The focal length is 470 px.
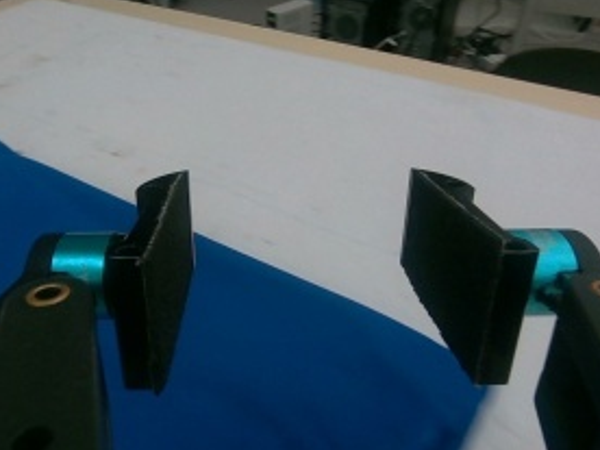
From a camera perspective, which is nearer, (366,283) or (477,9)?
(366,283)

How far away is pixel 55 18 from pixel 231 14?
1.883 m

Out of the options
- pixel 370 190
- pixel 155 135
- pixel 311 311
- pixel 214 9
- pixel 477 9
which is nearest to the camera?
pixel 311 311

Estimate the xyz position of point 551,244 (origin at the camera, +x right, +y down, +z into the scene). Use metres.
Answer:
(0.042, 0.003, 0.085)

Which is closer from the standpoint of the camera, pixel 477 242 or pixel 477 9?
pixel 477 242

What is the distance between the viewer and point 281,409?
195mm

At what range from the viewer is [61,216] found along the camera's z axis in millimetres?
276

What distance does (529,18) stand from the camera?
5.095 ft

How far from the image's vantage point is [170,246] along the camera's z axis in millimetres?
91

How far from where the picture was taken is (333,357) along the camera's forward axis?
210 mm

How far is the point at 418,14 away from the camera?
5.266 ft

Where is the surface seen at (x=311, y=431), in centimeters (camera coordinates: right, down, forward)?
(0.4, 8.1, 18.9)

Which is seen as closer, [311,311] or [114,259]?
[114,259]

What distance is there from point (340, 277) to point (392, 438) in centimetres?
8.7

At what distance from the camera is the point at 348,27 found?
5.071 ft

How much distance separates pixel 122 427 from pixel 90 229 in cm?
12.3

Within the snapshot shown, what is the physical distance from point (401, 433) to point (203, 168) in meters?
0.206

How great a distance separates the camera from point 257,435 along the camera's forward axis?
0.189 metres

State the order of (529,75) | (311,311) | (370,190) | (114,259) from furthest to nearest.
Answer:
1. (529,75)
2. (370,190)
3. (311,311)
4. (114,259)

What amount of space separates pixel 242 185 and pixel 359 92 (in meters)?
0.151

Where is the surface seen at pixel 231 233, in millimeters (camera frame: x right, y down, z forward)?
(-40, 5, 273)

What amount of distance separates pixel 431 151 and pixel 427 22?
1.462 meters

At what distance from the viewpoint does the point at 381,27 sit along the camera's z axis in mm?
1615
